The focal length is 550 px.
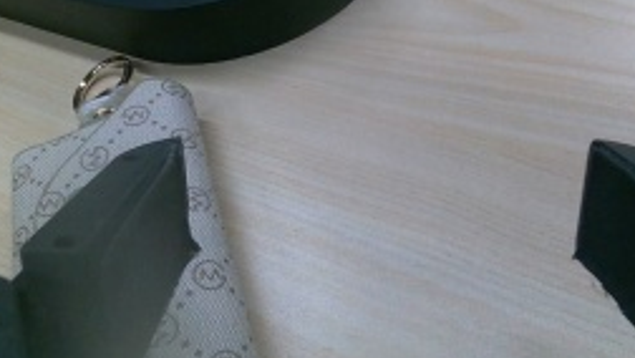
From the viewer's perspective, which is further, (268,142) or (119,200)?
(268,142)

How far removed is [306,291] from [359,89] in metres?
0.075

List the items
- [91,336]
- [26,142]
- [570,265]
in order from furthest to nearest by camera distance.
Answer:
[26,142] > [570,265] > [91,336]

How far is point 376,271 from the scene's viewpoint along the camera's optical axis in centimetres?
15.8

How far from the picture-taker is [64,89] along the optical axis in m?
0.228

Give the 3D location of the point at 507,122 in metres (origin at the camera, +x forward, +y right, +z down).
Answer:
(0.175, 0.062, -0.019)

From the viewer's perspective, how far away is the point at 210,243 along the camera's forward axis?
150mm

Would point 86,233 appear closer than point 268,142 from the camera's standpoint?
Yes

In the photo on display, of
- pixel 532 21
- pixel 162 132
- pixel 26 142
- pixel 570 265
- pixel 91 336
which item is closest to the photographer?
pixel 91 336

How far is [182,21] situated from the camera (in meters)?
0.198

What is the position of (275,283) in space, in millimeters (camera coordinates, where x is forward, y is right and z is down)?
(163, -12, 30)

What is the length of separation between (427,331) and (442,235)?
0.028 meters

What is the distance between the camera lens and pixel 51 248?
2.65 inches

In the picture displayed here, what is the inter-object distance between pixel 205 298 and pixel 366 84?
9.6 cm

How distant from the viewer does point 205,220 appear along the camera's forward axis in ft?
0.506

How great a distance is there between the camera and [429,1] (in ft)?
0.692

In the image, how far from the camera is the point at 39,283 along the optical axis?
6.7 cm

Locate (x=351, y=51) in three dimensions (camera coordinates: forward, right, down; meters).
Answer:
(0.205, 0.013, -0.049)

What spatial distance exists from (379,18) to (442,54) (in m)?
0.032

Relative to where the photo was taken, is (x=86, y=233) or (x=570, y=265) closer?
(x=86, y=233)

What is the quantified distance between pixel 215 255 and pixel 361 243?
0.043 metres

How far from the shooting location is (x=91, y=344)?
0.071 metres

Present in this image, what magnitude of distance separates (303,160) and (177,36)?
0.071 meters
